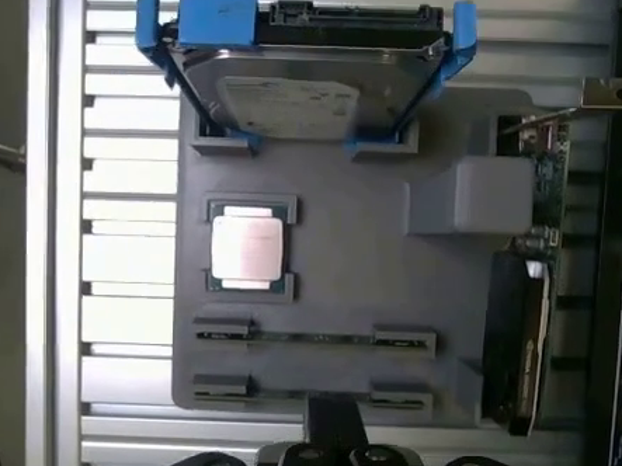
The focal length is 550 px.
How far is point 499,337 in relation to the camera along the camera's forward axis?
30.0 centimetres

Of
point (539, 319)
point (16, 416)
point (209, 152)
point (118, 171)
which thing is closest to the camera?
point (539, 319)

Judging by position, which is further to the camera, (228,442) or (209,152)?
(228,442)

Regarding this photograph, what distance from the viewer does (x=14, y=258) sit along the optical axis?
1.180 meters

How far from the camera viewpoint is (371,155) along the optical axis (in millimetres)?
328

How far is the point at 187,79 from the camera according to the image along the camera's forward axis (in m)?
0.228

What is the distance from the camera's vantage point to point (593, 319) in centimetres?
34.8

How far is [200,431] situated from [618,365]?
0.264 metres

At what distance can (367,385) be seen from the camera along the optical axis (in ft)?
1.130

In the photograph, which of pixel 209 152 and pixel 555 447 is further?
pixel 555 447

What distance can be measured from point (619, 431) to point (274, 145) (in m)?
0.274

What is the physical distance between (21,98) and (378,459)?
130.1cm

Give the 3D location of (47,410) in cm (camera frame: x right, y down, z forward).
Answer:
(-17.5, 11.8, 35.1)

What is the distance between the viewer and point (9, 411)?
1185mm

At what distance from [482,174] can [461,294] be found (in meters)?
0.152

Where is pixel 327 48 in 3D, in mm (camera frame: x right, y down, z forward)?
(6, -64, 196)

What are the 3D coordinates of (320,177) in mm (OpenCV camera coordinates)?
(6, -34, 344)

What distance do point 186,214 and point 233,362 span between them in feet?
0.323

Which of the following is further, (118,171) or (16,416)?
(16,416)

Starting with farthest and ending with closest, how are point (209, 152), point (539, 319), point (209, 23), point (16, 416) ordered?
point (16, 416) → point (209, 152) → point (539, 319) → point (209, 23)

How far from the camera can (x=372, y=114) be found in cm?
27.3

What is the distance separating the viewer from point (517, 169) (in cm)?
20.7

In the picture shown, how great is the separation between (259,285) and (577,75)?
0.238 meters
